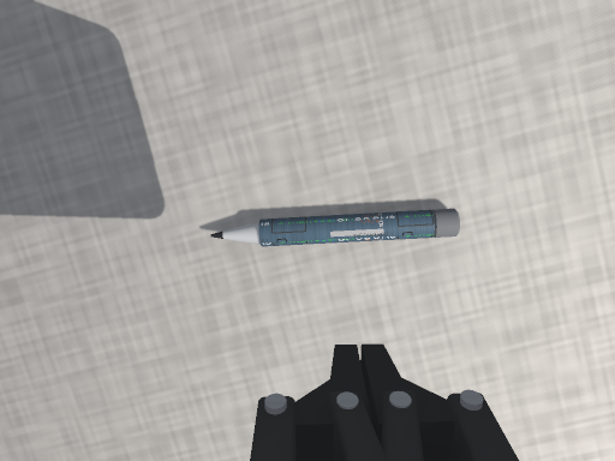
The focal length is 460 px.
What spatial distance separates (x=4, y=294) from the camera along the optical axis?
0.759 ft

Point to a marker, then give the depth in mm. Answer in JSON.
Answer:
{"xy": [347, 228], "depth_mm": 205}

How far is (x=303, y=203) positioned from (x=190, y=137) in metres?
0.06

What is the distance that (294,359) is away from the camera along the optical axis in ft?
0.74

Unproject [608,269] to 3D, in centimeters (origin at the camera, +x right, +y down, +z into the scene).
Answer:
(13.9, 1.8, 21.3)

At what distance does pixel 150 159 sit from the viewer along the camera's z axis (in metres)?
0.22

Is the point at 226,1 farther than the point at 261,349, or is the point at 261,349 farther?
the point at 261,349

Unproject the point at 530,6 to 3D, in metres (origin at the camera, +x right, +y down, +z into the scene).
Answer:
(0.097, -0.098, 0.200)

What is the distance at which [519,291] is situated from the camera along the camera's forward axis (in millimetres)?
217

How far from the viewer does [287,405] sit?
0.10 m

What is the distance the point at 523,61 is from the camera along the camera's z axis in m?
0.20

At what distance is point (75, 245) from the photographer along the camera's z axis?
0.23 m

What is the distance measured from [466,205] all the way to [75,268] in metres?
0.19

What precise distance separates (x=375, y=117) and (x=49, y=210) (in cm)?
16.3

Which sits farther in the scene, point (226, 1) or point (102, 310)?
point (102, 310)

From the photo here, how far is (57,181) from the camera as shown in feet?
0.73

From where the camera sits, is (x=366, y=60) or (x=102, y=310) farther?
(x=102, y=310)

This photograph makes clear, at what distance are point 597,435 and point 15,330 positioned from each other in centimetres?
29.3
